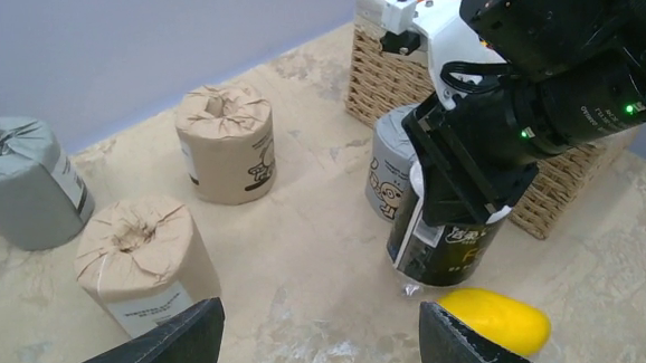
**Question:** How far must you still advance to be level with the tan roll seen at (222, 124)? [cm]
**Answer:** 32.6 cm.

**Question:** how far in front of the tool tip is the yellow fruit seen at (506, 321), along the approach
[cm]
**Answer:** 13.3 cm.

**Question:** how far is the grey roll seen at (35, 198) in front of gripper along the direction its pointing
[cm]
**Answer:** 24.9 cm.

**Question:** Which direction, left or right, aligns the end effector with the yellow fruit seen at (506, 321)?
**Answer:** Right.

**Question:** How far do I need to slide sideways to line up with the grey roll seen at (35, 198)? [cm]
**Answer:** Left: 30.7 cm.

